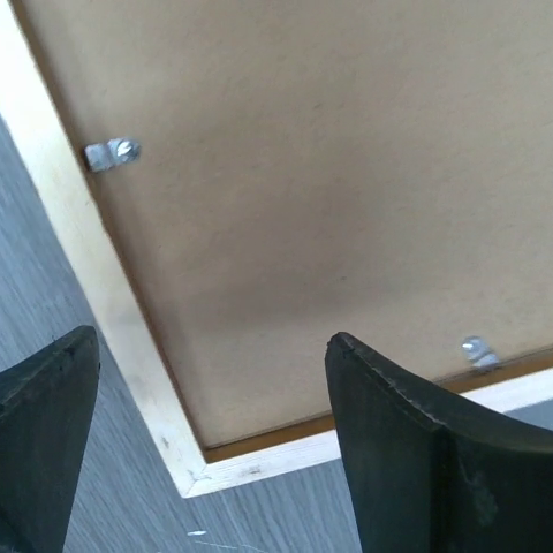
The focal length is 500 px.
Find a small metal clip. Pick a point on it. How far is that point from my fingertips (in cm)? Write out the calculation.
Where the fingertips would meet: at (210, 343), depth ≈ 14.9 cm
Small metal clip: at (116, 152), depth ≈ 15.3 cm
Forward = object depth − fingertip depth = 15.3 − 14.9 = 0.4 cm
Right of the fingertips ≈ -2.9 cm
Down from the fingertips ≈ -5.8 cm
Distance = √(forward² + right² + down²) = √(0.4² + (-2.9)² + (-5.8)²) = 6.5 cm
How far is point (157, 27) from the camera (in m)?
0.142
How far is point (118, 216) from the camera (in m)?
0.162
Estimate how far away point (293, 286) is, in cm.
18.1
